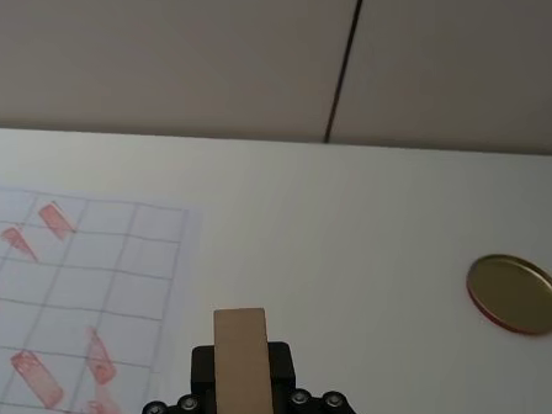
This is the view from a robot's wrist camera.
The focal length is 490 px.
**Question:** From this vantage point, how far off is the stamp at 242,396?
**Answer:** The distance from the camera to the stamp at 242,396 comes out to 0.161 m.

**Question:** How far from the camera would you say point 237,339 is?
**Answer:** The picture puts point 237,339 at a depth of 0.173 m.

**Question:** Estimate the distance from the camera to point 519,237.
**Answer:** In this image, the depth of point 519,237 is roughly 0.412 m.

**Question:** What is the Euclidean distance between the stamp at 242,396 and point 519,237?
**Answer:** Measured in 3D, the distance from the stamp at 242,396 to point 519,237 is 0.329 m.

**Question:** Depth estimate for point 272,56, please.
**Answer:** Point 272,56 appears at a camera distance of 0.411 m.

